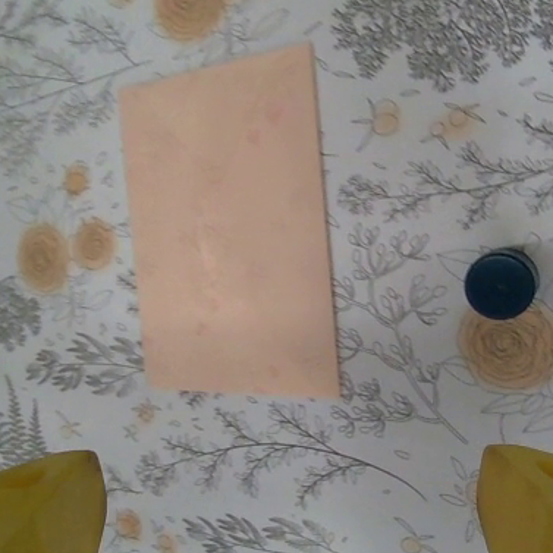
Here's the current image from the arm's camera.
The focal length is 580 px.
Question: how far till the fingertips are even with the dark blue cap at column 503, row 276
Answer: Estimated 11.4 centimeters.

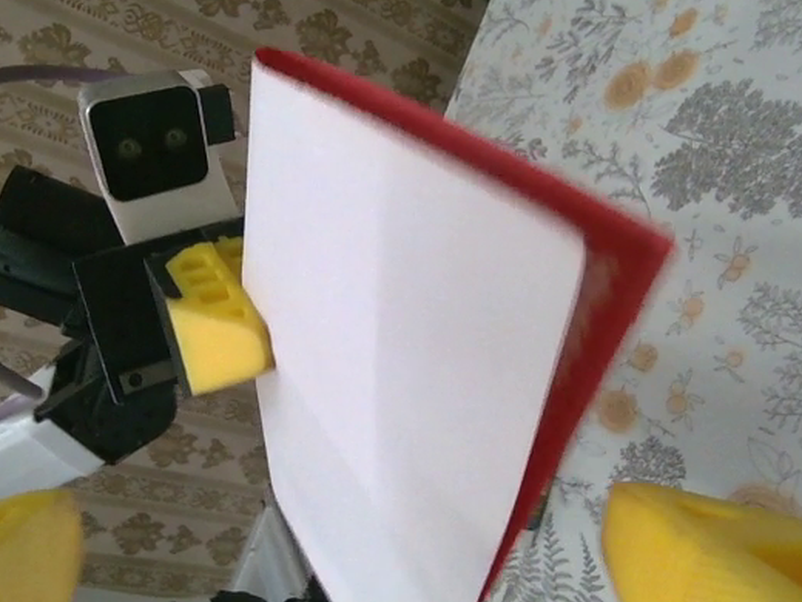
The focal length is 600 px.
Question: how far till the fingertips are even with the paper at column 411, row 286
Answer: Estimated 3.2 centimeters.

